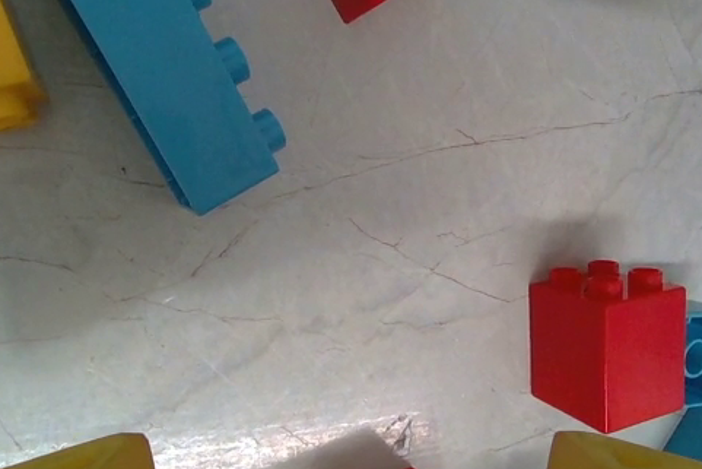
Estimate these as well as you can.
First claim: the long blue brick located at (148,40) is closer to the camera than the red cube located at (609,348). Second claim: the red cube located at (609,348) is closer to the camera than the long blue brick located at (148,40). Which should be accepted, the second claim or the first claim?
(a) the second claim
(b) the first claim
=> b
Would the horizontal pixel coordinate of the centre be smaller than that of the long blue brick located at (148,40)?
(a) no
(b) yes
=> a
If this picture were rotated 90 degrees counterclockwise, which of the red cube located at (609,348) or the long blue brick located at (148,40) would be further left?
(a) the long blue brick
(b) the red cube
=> a
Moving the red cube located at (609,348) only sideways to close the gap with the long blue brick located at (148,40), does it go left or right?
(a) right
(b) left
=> b
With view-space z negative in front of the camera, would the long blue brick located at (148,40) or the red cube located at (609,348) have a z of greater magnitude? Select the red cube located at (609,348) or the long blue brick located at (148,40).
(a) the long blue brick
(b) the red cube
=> b
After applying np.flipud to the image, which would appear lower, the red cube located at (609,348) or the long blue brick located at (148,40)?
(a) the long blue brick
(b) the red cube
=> a
